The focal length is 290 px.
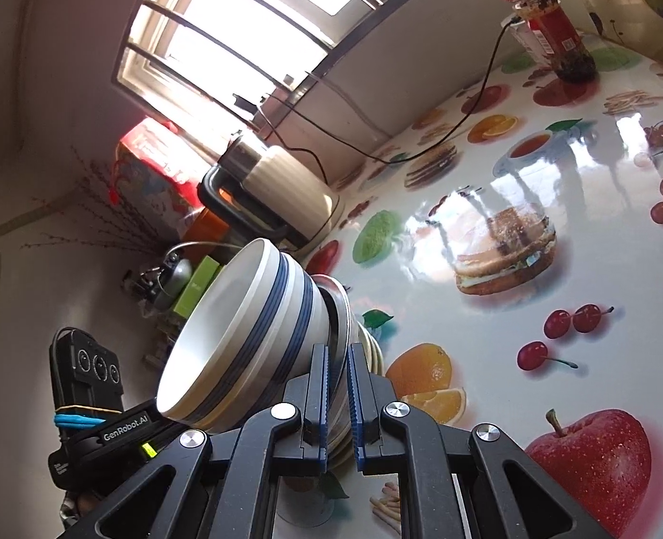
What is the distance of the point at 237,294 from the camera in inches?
7.57

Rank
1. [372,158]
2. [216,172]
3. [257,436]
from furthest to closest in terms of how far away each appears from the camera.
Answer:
[372,158] > [216,172] > [257,436]

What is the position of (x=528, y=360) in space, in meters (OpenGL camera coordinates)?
(0.119, -0.054, -0.143)

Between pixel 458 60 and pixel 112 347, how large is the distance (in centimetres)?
137.8

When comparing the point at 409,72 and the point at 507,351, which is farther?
the point at 409,72

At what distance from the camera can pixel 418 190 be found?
36.2 centimetres

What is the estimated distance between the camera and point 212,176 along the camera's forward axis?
43.0cm

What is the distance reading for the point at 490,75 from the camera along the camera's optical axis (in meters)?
0.389

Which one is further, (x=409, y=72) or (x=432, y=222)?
(x=409, y=72)

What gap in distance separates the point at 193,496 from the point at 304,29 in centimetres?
66.3

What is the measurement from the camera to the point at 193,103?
2.235 ft

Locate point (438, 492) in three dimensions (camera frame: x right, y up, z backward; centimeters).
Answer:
(2.3, -4.7, -4.5)

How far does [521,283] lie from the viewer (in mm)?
177

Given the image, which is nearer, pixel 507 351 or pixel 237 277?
pixel 507 351

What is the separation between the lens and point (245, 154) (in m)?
0.463

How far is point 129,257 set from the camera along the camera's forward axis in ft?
3.311

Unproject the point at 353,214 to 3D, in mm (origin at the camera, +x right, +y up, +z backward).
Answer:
(36, 93, -488)

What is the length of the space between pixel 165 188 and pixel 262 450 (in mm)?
748

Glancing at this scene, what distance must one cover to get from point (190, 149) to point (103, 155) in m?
0.454

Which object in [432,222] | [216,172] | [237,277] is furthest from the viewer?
[216,172]

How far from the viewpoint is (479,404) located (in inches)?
6.02

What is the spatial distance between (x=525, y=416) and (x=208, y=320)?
0.714ft

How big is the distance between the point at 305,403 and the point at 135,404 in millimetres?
1183
